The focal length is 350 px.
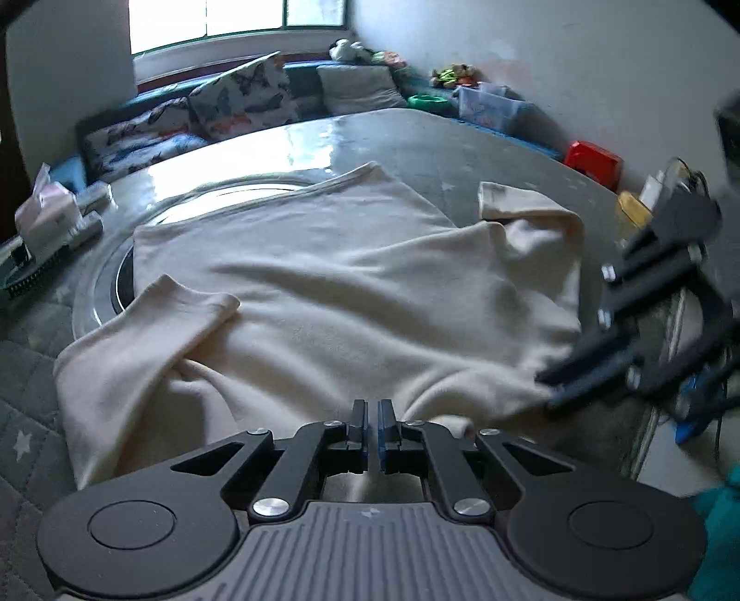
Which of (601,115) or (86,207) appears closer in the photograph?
(86,207)

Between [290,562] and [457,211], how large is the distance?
35.4cm

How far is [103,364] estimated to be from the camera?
163mm

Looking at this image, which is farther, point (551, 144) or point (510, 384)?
point (551, 144)

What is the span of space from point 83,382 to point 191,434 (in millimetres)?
85

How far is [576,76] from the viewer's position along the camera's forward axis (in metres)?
1.414

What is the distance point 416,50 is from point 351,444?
3.075m

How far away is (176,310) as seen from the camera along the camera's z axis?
20.6cm

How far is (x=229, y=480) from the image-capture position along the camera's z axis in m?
0.066

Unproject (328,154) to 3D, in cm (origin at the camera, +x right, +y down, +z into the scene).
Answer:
(-6.3, -24.8, 45.3)

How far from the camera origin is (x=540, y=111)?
5.720 feet

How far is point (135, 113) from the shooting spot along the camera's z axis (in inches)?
49.56

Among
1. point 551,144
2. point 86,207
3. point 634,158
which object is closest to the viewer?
point 86,207

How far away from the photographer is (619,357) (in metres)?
0.134

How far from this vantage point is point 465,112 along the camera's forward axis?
1913mm

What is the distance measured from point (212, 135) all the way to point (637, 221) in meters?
1.951

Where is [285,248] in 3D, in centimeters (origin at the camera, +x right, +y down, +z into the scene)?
(-7.3, -6.5, 28.0)

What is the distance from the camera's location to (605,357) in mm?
143

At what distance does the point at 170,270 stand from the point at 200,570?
272mm

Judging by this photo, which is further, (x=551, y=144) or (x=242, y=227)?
(x=551, y=144)

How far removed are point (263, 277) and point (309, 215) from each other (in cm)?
10.0

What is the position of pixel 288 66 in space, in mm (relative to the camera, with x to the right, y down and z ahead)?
(-541, -1686, 1727)

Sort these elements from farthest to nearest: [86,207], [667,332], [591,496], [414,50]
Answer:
[414,50], [86,207], [667,332], [591,496]
